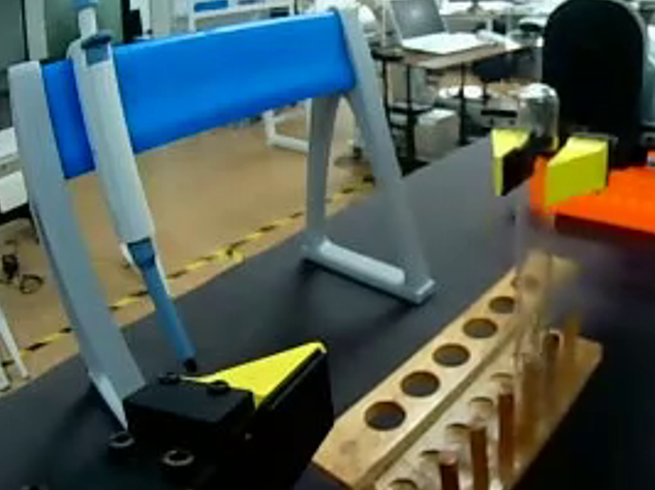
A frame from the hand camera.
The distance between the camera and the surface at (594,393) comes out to 34.3 centimeters.
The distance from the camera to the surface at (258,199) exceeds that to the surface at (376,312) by 234.7 centimeters.
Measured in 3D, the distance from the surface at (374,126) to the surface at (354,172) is 259.8 centimeters.
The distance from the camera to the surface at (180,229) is 262.5 centimeters.
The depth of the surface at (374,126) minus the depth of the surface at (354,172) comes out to -257.6 centimeters.
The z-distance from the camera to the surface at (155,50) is 32.0 centimeters.
